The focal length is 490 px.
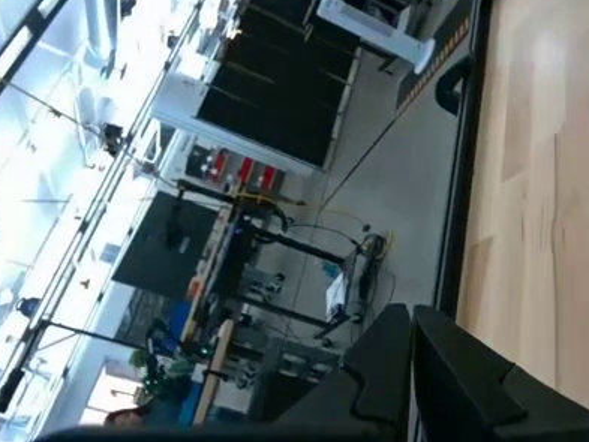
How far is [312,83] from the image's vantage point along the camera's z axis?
198.78 inches

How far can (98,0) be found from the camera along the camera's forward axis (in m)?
4.572

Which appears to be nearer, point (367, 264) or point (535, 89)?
point (535, 89)

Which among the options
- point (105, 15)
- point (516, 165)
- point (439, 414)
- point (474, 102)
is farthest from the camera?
point (105, 15)

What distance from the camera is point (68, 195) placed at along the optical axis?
4854 mm

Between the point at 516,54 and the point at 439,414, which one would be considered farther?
the point at 516,54

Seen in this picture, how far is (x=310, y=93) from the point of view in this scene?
5.029 meters

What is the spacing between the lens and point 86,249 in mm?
4701

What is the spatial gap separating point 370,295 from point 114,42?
10.947ft

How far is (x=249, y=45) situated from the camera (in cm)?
502.8

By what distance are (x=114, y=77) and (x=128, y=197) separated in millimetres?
1148

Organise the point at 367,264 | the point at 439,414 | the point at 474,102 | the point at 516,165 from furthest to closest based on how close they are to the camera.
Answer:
the point at 367,264
the point at 474,102
the point at 516,165
the point at 439,414

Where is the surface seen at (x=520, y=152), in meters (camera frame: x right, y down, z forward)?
(0.223, -0.068, 0.453)

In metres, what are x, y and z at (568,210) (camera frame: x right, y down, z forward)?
(0.215, -0.009, 0.354)

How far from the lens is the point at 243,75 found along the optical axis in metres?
4.987

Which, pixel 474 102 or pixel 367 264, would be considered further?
pixel 367 264

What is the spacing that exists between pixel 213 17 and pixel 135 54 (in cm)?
83.8

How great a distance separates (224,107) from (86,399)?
2878 mm

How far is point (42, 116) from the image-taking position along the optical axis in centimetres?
441.5

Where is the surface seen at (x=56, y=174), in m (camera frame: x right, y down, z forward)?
(-2.116, -0.412, 4.734)

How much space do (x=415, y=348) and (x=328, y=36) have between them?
5425 mm

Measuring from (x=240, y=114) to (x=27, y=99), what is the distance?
174.0 cm

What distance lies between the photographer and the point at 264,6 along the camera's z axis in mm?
5085
